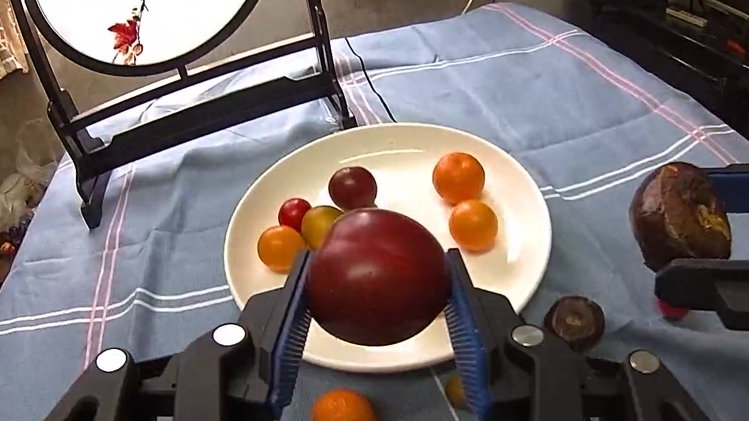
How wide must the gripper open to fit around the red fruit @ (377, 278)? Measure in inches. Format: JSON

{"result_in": 1.4}

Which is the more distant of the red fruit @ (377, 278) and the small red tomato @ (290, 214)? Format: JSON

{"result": "small red tomato"}

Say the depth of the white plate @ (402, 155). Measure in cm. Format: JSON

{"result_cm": 39.5}

